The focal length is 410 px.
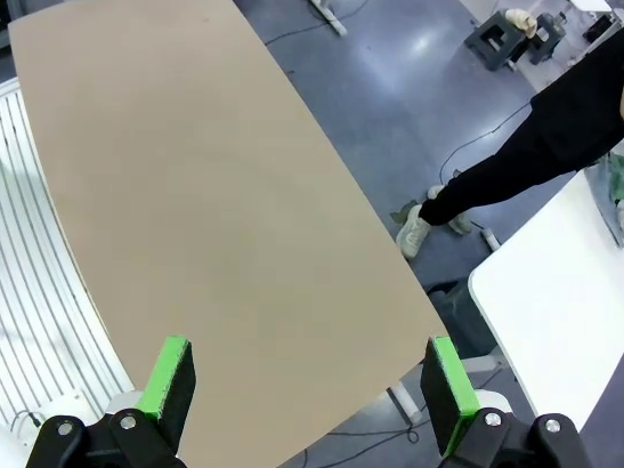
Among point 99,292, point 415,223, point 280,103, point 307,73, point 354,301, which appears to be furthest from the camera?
point 307,73

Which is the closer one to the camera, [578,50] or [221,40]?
[221,40]

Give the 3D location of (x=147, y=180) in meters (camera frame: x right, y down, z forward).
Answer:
(-0.317, -0.104, 0.755)

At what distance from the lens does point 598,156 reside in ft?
3.790

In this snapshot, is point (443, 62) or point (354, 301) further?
point (443, 62)

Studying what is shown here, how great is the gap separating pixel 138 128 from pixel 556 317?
1.162 meters

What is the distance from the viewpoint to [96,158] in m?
0.733

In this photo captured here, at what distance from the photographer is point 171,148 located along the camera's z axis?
795 millimetres

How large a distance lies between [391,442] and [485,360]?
76.7 cm

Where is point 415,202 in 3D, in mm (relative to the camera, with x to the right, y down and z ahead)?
(543, -164, 2118)

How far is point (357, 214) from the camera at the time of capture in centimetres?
89.1

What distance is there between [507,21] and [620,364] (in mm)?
2636

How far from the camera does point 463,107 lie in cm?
256.9

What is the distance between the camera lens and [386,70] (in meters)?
2.434

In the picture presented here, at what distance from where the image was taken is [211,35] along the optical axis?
3.062 feet

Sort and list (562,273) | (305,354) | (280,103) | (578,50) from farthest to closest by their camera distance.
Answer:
(578,50), (562,273), (280,103), (305,354)

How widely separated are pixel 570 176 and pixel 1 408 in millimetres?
3564

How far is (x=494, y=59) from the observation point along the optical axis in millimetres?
2817

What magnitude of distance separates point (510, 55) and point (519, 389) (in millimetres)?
2571

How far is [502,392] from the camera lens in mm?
1902

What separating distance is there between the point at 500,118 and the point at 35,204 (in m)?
2.852

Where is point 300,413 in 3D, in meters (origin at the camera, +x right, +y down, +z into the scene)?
(-0.019, 0.324, 0.701)

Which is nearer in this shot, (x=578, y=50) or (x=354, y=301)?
(x=354, y=301)
